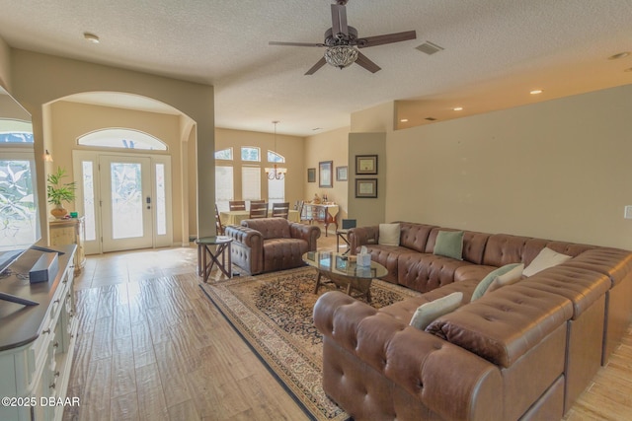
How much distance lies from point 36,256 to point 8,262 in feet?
2.70

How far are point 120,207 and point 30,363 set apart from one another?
5.69 m

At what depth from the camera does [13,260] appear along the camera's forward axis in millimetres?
1773

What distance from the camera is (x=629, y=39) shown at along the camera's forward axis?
2.97 metres

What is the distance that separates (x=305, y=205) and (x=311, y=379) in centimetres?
651

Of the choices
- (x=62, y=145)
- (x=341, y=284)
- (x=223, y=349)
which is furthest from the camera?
(x=62, y=145)

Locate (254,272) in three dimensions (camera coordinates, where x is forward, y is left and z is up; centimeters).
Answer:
(444, 94, -94)

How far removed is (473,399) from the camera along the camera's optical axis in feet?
3.37

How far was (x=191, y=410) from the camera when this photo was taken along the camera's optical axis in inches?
72.3

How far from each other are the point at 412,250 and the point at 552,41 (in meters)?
2.85

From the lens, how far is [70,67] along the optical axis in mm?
3570

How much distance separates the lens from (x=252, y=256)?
440 cm

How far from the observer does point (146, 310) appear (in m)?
3.29

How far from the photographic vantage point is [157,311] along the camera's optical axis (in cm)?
326

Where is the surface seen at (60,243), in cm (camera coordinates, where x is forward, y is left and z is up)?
(438, 383, -49)

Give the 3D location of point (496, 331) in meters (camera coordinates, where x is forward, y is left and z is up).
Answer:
(1.21, -0.75, -0.50)

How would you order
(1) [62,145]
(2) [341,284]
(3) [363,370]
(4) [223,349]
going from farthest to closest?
(1) [62,145] → (2) [341,284] → (4) [223,349] → (3) [363,370]

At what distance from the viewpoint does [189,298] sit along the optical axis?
3.63m

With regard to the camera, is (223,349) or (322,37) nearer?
(223,349)

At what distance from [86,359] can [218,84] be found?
377 centimetres

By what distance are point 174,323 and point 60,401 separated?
4.07 feet

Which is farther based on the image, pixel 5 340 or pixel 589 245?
pixel 589 245

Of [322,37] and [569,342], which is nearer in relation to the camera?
[569,342]
